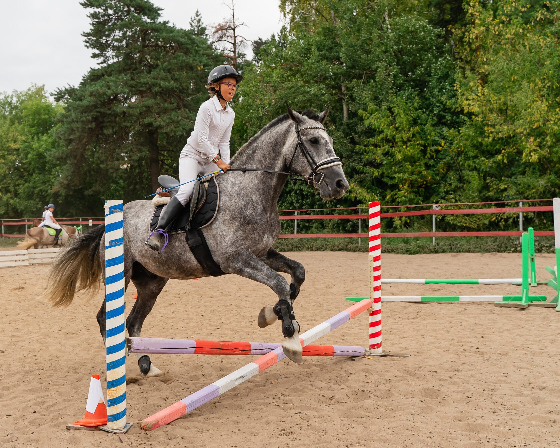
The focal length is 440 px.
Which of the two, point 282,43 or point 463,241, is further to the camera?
point 282,43

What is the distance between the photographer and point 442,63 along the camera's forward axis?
711 inches

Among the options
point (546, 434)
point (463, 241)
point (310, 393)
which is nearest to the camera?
point (546, 434)

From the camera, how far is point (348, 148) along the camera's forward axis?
18.4 m

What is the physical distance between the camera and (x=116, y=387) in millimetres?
2811

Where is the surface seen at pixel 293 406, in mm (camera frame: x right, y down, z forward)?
(109, 1440, 3484)

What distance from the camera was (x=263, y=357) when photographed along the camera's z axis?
3.49 metres

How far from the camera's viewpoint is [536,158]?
13.1 m

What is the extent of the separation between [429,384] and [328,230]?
14716 mm

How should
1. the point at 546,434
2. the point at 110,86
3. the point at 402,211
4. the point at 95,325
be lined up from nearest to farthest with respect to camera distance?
1. the point at 546,434
2. the point at 95,325
3. the point at 402,211
4. the point at 110,86

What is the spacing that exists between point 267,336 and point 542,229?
11.9m

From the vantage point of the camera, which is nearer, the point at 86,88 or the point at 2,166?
the point at 86,88

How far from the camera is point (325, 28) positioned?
66.0 ft

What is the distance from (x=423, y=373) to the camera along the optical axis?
163 inches

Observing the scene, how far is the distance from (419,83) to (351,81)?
2.86m

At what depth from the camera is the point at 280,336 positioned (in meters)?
6.02

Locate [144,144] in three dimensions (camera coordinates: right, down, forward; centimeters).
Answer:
(-730, -427, 2370)

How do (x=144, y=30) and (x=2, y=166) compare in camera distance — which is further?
(x=2, y=166)

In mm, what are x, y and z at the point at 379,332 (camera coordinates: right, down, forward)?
(1075, 1173, 4766)

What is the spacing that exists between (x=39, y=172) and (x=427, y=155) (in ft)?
96.1

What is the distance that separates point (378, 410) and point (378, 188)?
15.3 m

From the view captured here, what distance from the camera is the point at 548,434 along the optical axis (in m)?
2.86

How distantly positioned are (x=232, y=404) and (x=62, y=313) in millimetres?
5457
